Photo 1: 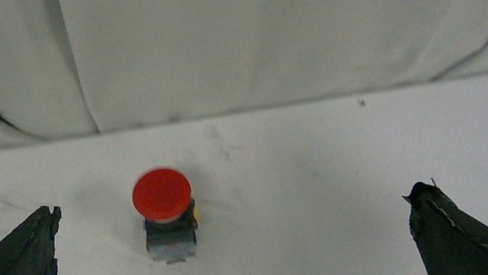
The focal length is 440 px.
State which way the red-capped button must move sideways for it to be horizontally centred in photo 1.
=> right
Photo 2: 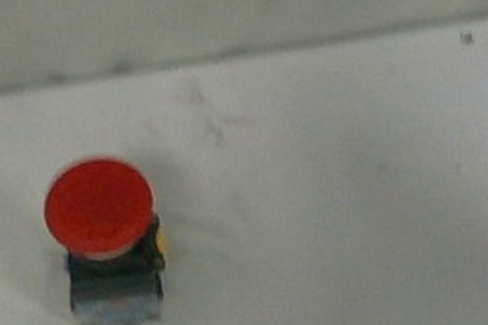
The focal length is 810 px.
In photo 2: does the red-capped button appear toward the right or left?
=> left
